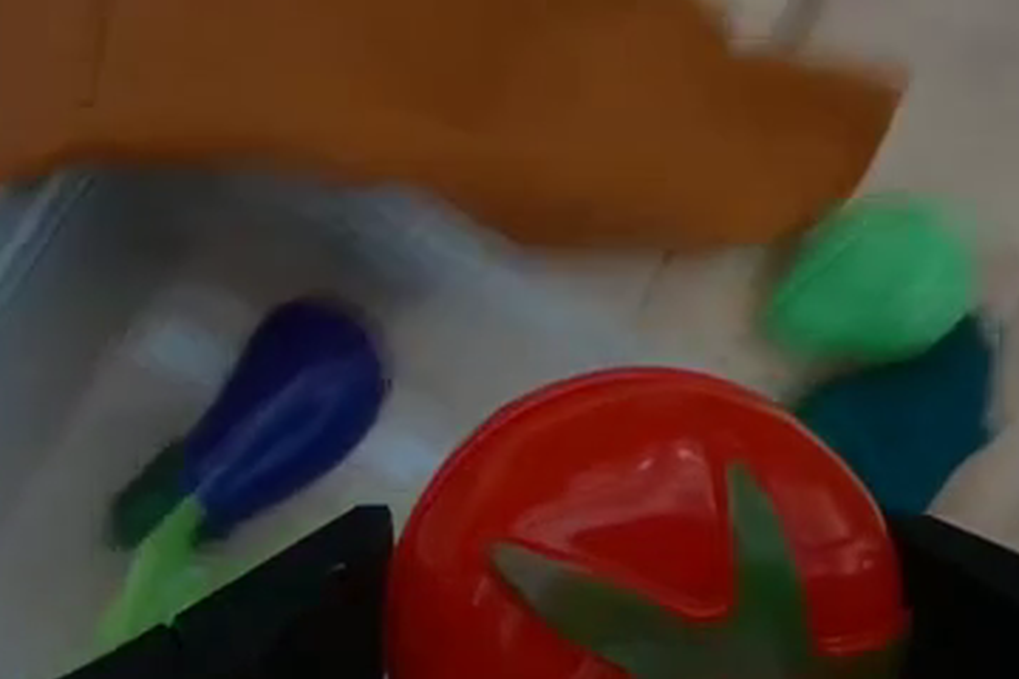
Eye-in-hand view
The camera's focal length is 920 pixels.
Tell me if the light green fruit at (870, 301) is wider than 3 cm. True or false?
True.
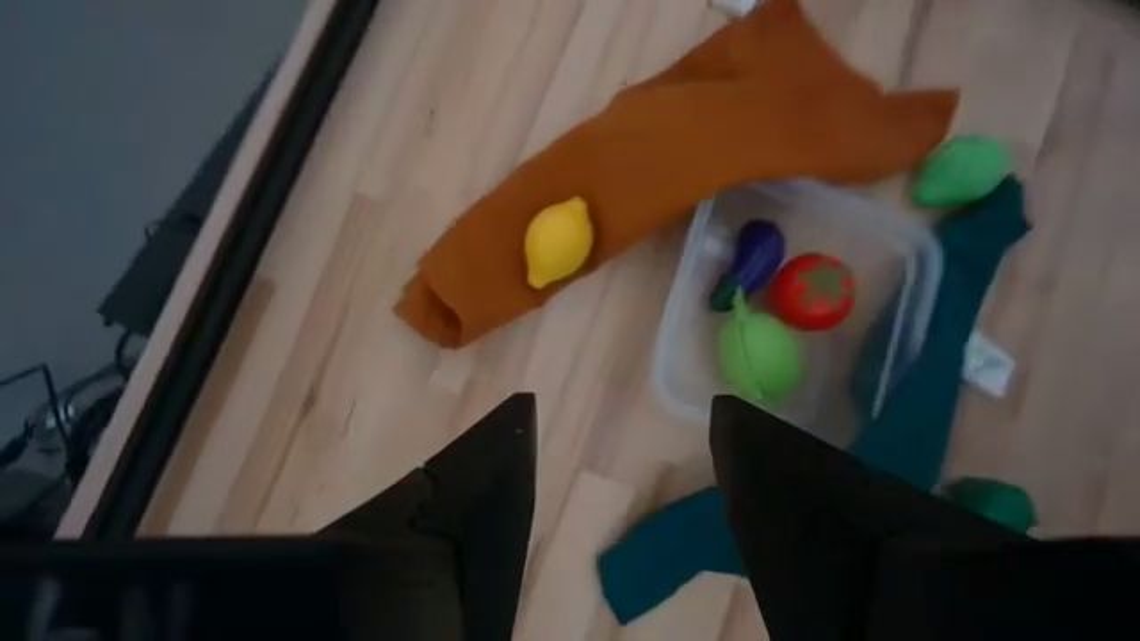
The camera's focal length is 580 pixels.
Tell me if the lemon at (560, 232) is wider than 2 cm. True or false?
True.
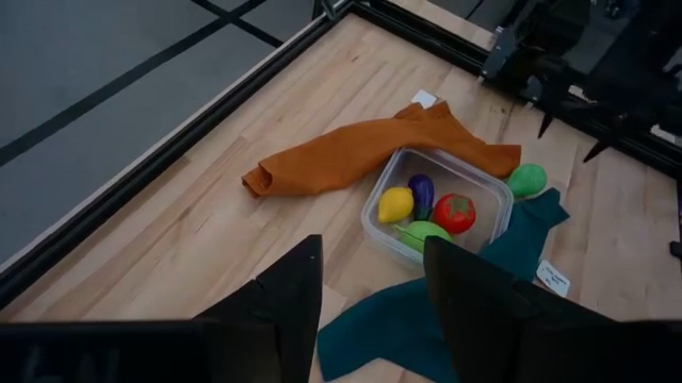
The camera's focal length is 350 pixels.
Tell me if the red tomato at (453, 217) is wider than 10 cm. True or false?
False.
